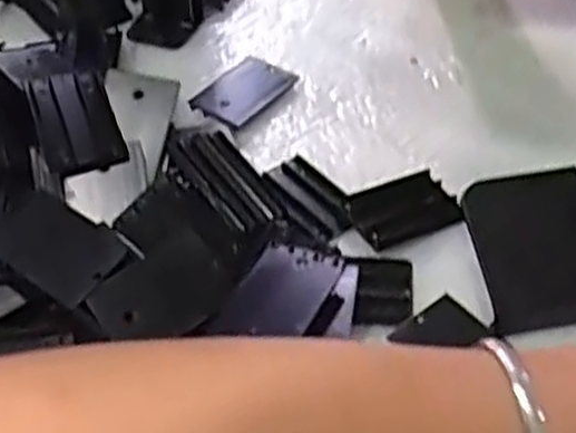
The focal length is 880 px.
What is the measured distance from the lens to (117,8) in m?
0.543

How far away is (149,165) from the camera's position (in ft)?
1.304

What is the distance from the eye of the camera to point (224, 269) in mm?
378

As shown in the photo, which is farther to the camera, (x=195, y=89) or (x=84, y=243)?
(x=195, y=89)

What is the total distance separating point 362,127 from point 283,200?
0.075m

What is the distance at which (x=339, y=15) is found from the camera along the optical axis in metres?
0.542

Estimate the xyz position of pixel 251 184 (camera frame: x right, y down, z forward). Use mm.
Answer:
(-17, -15, 418)

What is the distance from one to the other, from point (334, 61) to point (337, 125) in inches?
2.11

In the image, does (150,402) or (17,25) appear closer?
(150,402)

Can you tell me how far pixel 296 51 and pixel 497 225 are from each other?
0.571ft

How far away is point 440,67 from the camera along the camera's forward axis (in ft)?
1.674

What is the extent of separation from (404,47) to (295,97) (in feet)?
0.262

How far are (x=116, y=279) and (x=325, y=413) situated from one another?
0.150 meters

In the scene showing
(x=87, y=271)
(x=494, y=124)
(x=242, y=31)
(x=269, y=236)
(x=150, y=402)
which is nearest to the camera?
(x=150, y=402)

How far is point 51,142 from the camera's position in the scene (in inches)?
15.65

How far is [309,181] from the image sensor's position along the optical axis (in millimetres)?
446

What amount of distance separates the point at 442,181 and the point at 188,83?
152mm

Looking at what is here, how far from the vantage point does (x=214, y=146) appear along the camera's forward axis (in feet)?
1.356

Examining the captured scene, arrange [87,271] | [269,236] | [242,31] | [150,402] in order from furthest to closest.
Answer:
[242,31], [269,236], [87,271], [150,402]

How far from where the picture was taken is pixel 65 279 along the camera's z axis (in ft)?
1.182

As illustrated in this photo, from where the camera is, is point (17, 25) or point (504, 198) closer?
point (504, 198)

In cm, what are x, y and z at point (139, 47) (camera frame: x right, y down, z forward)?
(-8.8, -10.0, 51.8)

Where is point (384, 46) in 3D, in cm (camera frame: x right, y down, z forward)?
(5.7, -10.0, 52.5)
